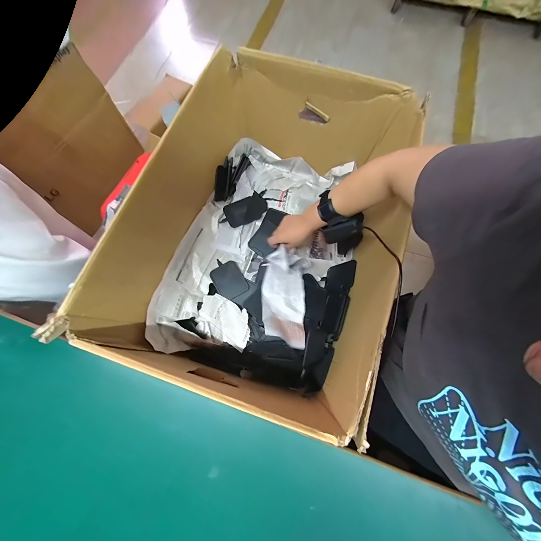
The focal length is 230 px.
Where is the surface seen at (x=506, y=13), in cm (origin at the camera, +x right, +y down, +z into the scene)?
(169.2, -183.9, 163.1)

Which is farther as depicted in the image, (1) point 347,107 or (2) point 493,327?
(1) point 347,107

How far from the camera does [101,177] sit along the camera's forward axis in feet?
3.54

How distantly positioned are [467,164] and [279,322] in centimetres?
43.3

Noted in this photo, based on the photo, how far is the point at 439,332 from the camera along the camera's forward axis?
232 mm

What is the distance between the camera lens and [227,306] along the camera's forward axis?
1.982ft

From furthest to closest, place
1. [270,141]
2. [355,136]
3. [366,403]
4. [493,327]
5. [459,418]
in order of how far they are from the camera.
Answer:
[270,141]
[355,136]
[366,403]
[459,418]
[493,327]

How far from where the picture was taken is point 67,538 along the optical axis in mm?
291

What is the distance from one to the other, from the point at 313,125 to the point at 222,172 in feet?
0.92

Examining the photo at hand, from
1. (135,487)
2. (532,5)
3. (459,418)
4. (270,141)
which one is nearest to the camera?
(459,418)

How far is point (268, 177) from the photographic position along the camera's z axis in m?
0.73

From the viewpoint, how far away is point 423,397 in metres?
0.24

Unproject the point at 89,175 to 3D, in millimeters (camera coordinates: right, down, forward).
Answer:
(-830, -435, 1044)

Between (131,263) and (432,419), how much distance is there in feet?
1.71

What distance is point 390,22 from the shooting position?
1.85m

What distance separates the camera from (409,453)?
34.5cm

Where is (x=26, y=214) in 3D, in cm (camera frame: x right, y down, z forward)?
(-46.0, -10.5, 42.9)

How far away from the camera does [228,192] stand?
0.71m

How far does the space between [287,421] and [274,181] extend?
0.64m

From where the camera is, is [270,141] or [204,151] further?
[270,141]

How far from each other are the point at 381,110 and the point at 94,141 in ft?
3.78

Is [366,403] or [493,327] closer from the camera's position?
[493,327]

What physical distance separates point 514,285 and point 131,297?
1.824ft
